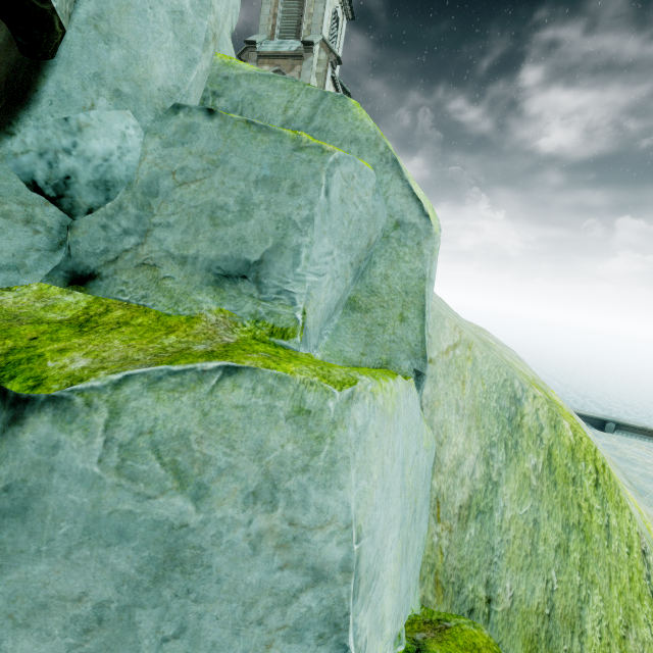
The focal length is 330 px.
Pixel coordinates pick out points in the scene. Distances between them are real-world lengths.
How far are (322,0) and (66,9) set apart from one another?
30.0m

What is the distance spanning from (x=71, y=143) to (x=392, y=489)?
2102mm

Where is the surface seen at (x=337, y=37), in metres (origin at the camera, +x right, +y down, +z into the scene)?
(0.83, -22.52, 25.42)

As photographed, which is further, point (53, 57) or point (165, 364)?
point (53, 57)

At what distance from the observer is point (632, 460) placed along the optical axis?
15.9m

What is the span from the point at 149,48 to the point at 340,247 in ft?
4.15

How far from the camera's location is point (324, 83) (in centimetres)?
2284

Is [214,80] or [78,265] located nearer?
[78,265]

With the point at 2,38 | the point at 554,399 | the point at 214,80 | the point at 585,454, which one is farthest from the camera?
the point at 554,399

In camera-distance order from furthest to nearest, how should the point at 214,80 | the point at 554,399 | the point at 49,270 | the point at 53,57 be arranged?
the point at 554,399
the point at 214,80
the point at 49,270
the point at 53,57

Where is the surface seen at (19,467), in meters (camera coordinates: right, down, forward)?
(-0.81, 0.38, 0.87)

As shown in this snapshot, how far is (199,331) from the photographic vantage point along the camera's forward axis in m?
1.39

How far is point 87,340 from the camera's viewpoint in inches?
46.2

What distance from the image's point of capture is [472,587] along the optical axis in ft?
9.57

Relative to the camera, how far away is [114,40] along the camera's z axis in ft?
4.54

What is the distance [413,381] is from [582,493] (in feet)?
7.78

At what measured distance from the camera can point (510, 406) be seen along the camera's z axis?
3.37 meters

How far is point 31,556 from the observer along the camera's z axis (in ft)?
2.91

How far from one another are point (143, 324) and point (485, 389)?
3.21 metres

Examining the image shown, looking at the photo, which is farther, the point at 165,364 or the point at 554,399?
the point at 554,399

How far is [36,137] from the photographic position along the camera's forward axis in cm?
134

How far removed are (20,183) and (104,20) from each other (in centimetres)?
75

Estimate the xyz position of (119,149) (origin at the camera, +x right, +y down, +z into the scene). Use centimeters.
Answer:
(-94, -81, 149)
